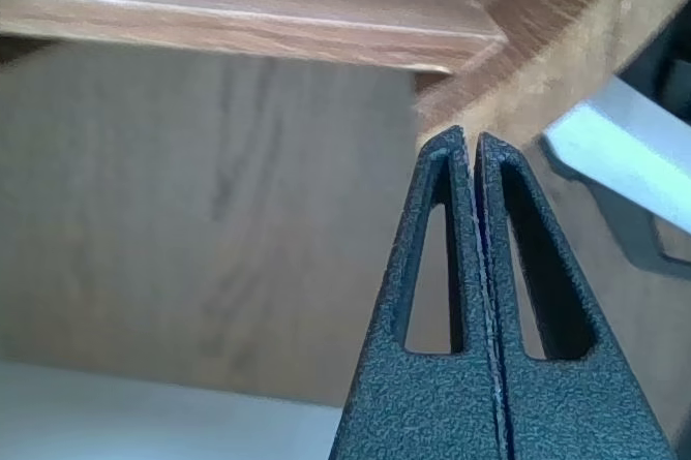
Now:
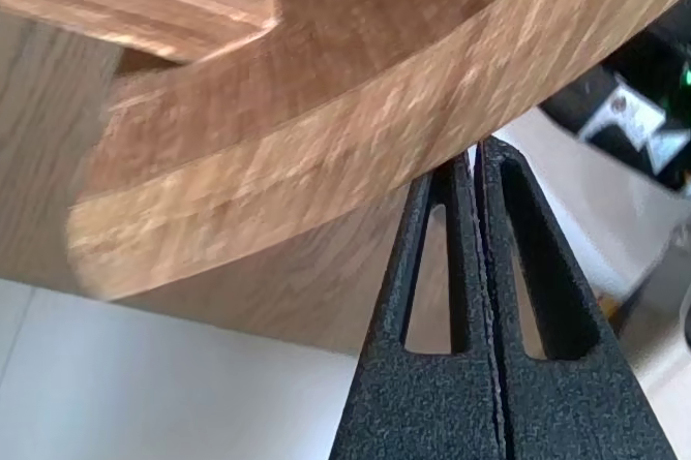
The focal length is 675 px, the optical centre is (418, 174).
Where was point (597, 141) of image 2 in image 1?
out of view
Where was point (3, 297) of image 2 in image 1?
[274, 416]
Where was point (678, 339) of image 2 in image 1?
out of view
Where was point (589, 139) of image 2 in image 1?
out of view
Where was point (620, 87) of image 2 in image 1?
out of view
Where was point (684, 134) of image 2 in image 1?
out of view
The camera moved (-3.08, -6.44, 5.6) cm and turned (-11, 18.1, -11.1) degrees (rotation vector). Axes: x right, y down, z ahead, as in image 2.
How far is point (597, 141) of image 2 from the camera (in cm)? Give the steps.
Match in image 1: out of view, so can't triangulate
Depth ~ 55.3 cm
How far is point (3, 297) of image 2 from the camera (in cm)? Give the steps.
Match in image 1: (274, 416)
Lens distortion: small
With the camera's turn undone = (274, 416) rotated by (11, -18.1, 11.1) degrees = (3, 244)
Disparity in y = 244 - 297 = -53 px
Pixels from centre = 244 - 174 = 70 px
Depth = (focal length * move down - pixels from centre * move ahead) / disparity = (675 * (-6.44) - 70 * 5.6) / (-53) = (-4347 - 392) / (-53) = -4739 / (-53) = 89.4 cm
